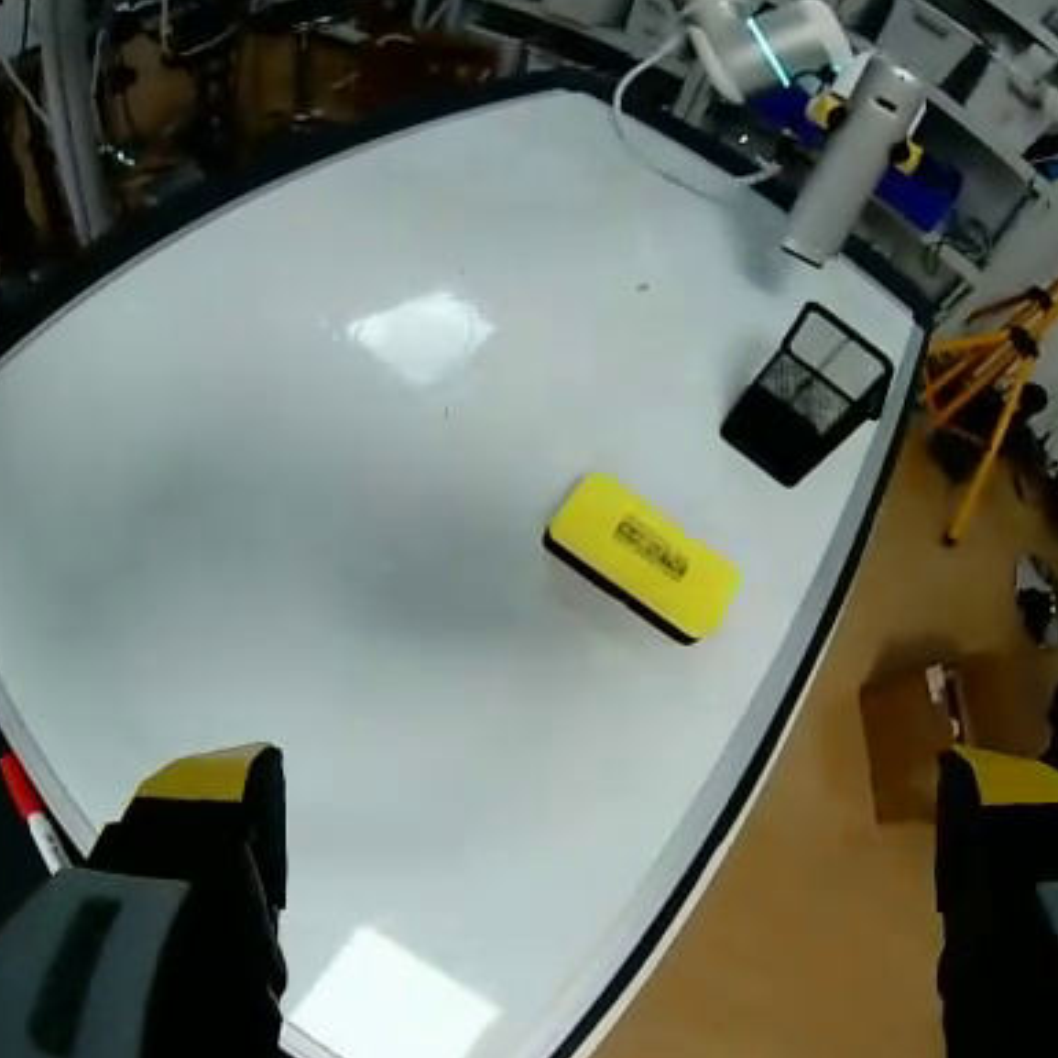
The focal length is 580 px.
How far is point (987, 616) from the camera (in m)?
1.549
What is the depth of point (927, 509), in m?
1.664
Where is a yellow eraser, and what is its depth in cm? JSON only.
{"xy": [671, 578], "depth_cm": 31.7}
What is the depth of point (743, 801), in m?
0.294
